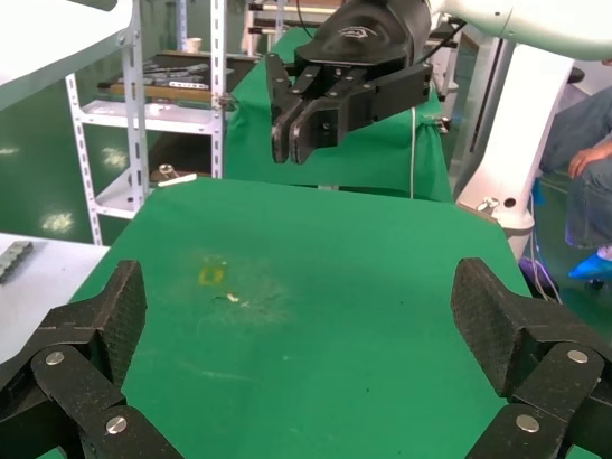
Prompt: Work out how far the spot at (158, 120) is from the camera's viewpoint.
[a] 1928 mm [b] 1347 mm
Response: [b] 1347 mm

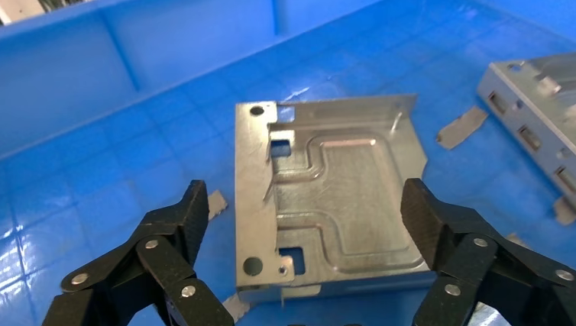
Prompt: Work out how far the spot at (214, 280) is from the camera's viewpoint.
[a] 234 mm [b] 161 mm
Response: [a] 234 mm

